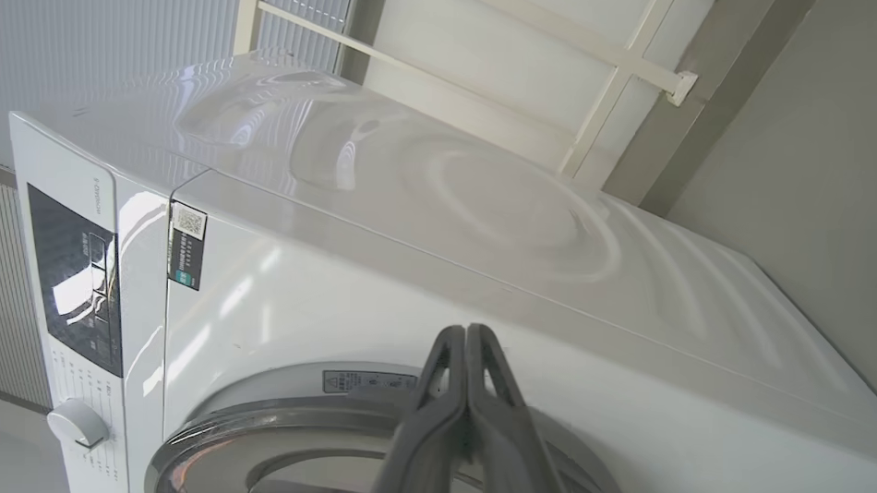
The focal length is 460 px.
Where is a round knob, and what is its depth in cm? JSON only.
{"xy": [78, 423], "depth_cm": 42.3}
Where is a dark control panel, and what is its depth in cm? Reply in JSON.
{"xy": [83, 280], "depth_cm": 34.0}
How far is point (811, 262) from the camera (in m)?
0.628
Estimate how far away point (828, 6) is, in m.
0.742
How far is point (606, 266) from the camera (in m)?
0.437
